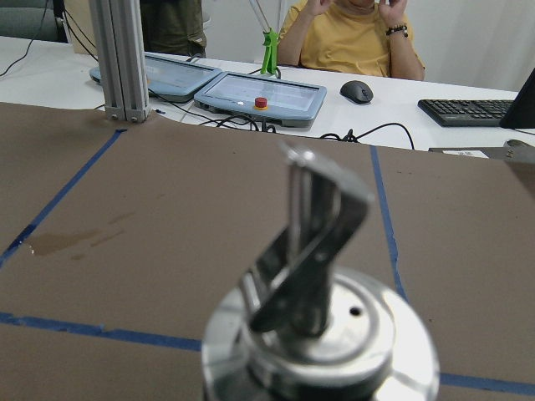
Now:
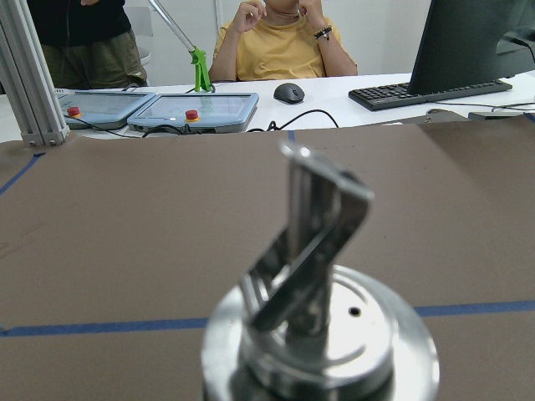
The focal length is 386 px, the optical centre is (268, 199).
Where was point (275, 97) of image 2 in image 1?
[341, 93]
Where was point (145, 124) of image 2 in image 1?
[211, 104]
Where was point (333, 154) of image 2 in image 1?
[418, 183]
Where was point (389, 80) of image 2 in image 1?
[461, 93]
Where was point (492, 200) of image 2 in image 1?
out of view
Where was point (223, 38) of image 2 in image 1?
[294, 20]
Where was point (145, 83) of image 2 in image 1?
[204, 52]
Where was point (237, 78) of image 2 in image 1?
[300, 64]
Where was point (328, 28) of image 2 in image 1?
[404, 26]
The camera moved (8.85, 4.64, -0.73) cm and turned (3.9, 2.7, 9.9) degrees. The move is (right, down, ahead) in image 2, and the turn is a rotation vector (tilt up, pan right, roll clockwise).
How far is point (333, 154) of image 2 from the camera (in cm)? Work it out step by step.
Same point in image 1: (418, 183)
Lens distortion: small
Corrected for the turn = (418, 183) rotated by (-3.9, -2.7, -9.9) degrees = (395, 186)
Disparity in x = 395 - 333 = 62 px
Pixels from centre = 395 - 268 = 127 px
Depth = (focal length · move right - pixels from centre · move ahead) / disparity = (386 · 8.85 - 127 · (-0.73)) / 62 = (3416.1 - (-92.71)) / 62 = 3508.81 / 62 = 56.6 cm
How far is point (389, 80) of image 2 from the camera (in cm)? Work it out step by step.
Same point in image 1: (461, 93)
Lens distortion: small
Corrected for the turn = (461, 93) rotated by (-3.9, -2.7, -9.9) degrees = (418, 94)
Disparity in x = 418 - 389 = 29 px
Pixels from centre = 418 - 268 = 150 px
Depth = (focal length · move right - pixels from centre · move ahead) / disparity = (386 · 8.85 - 150 · (-0.73)) / 29 = (3416.1 - (-109.5)) / 29 = 3525.6 / 29 = 121.6 cm
